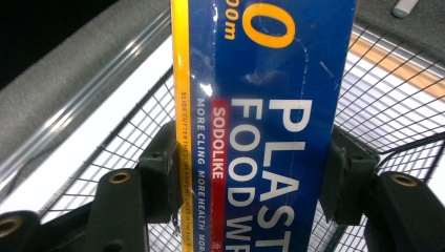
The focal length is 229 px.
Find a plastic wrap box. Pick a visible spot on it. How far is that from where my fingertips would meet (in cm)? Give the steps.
Where the fingertips would meet: pixel (239, 139), depth ≈ 11.2 cm
Plastic wrap box: pixel (262, 121), depth ≈ 6.6 cm
Forward = object depth - fingertip depth = 6.6 - 11.2 = -4.6 cm
Right of the fingertips ≈ 0.3 cm
Down from the fingertips ≈ -0.8 cm
Total distance = √(forward² + right² + down²) = √((-4.6)² + 0.3² + (-0.8)²) = 4.7 cm
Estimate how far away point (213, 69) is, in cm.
6.2
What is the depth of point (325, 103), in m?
0.065
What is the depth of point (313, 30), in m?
0.060
